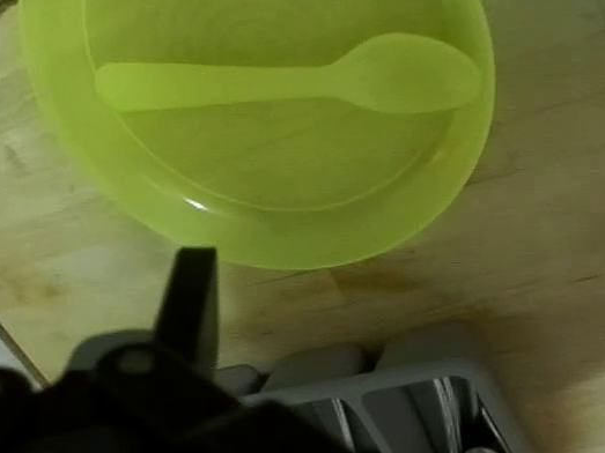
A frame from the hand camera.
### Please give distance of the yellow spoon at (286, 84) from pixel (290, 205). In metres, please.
0.07 metres

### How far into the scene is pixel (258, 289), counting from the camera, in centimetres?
41 centimetres

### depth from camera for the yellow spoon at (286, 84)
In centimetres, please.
33 centimetres

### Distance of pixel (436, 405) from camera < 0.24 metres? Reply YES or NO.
NO

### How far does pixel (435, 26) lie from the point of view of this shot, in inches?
12 inches

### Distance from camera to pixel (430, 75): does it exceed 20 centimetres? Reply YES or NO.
YES

